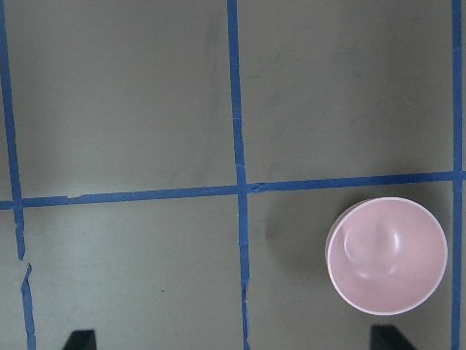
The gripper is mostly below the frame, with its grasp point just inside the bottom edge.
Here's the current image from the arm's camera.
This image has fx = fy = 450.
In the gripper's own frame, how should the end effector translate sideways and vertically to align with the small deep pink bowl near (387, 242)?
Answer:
Shift 7.6 inches right and 1.9 inches down.
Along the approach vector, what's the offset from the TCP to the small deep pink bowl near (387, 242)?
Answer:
Still 12.9 inches.
